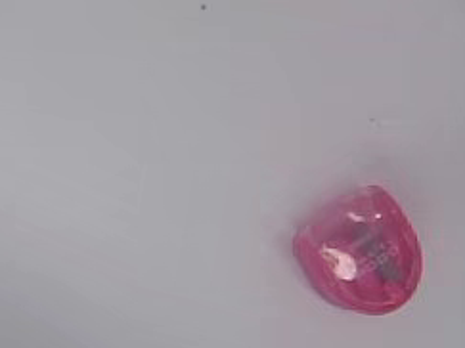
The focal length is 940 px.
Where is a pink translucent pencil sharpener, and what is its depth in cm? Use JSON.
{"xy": [356, 251], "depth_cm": 31.6}
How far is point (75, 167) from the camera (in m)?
0.314
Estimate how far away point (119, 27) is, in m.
0.316
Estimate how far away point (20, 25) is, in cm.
30.9
